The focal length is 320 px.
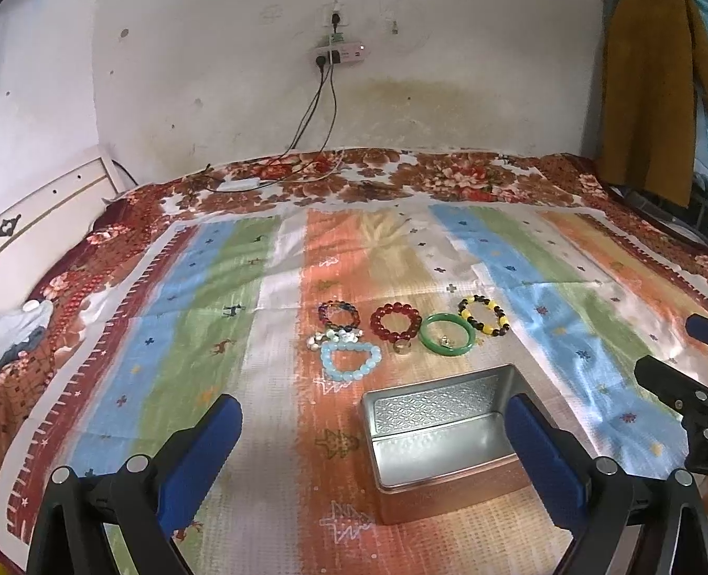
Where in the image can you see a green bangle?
(447, 336)

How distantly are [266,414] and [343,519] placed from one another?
0.136 meters

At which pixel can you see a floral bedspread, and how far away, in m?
[420,172], 1.006 m

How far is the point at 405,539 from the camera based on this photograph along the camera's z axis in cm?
18.8

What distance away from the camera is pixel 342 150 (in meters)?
1.093

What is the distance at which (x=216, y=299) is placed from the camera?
1.618ft

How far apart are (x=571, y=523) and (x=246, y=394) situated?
33.1cm

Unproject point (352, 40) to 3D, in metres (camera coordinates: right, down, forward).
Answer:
(-0.022, -0.858, 0.876)

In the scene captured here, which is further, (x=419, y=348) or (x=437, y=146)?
(x=437, y=146)

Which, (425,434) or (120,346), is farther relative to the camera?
(120,346)

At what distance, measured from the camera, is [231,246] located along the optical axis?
0.664 m

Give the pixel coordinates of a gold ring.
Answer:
(401, 348)

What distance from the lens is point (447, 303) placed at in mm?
460

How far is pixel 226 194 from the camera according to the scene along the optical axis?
3.091 ft

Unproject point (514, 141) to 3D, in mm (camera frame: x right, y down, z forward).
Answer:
(648, -617, 1113)

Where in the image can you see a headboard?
(17, 224)

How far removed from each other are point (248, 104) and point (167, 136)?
13.62 inches

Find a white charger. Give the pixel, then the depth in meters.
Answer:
[236,186], 0.984 meters

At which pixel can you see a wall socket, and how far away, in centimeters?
[336, 54], 86.5 centimeters

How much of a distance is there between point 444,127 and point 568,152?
2.033ft

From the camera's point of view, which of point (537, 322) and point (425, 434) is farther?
point (537, 322)

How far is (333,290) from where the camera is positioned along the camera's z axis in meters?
0.503

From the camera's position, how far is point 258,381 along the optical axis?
1.123ft
